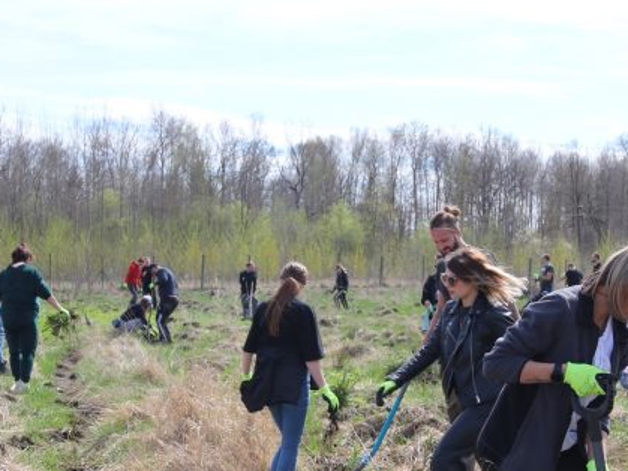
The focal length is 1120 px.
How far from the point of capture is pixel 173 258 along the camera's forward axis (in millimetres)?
53252

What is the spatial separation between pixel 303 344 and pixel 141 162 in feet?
220

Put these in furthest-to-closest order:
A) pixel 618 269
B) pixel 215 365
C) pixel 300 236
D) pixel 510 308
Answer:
pixel 300 236 → pixel 215 365 → pixel 510 308 → pixel 618 269

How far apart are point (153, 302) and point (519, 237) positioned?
5158 centimetres

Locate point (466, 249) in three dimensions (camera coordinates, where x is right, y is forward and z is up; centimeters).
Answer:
(83, 601, -8)

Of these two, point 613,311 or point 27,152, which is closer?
point 613,311

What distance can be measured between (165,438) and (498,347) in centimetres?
527

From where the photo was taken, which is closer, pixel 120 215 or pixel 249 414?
pixel 249 414

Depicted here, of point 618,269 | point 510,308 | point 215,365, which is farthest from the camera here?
point 215,365

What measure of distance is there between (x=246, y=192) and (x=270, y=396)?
7066 centimetres

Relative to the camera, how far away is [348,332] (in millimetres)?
23105

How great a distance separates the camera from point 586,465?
4.42 meters

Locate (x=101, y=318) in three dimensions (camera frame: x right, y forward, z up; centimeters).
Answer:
(-536, 2831, -211)

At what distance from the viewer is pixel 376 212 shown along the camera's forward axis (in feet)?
243

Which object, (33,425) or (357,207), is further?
(357,207)

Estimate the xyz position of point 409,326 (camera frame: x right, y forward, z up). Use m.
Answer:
(2.17, 25.12, -2.05)

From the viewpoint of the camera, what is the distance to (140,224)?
2374 inches

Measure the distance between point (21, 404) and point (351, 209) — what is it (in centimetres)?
6564

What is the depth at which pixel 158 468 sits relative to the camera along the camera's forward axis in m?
8.02

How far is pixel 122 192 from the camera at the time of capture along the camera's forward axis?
237 ft

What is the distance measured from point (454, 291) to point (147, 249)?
4773 cm

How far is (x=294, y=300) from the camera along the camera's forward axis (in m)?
7.89

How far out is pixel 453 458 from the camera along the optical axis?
5974mm
